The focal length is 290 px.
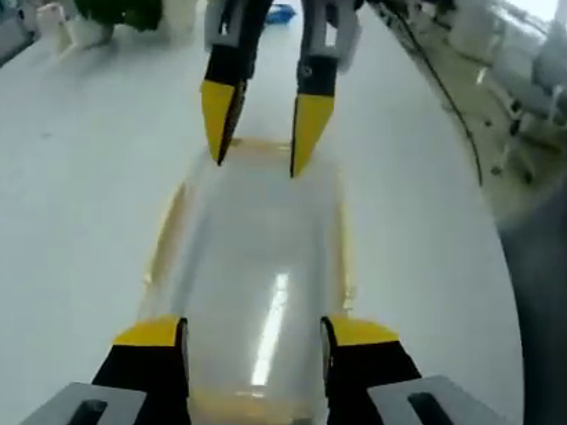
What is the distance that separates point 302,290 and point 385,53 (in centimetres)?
54.2

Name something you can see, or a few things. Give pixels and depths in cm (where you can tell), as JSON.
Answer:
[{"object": "yellow latch", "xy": [244, 407], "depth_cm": 16.9}, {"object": "round white table", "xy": [11, 236], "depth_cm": 21.6}, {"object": "clear plastic food container", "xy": [266, 264]}]

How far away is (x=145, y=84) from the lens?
0.40 m

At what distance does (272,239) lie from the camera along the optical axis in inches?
9.96

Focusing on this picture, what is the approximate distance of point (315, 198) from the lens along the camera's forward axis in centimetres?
28.4

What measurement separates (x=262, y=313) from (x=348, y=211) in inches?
4.97

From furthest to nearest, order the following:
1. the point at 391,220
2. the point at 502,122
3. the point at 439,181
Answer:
the point at 502,122 > the point at 439,181 > the point at 391,220

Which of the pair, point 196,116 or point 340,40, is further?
point 196,116

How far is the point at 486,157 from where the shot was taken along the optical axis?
1.63 m

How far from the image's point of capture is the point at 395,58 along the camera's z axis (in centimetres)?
52.1

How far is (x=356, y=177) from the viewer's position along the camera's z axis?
0.30m

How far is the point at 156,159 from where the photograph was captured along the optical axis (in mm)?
300

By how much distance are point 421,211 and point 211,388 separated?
252mm

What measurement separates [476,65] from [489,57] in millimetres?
239

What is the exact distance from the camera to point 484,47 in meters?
2.34

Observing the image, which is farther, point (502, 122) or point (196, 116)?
point (502, 122)

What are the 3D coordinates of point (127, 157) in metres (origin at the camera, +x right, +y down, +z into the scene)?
(-0.179, -0.060, 0.299)

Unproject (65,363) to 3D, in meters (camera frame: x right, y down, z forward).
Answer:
(-0.166, 0.128, 0.161)
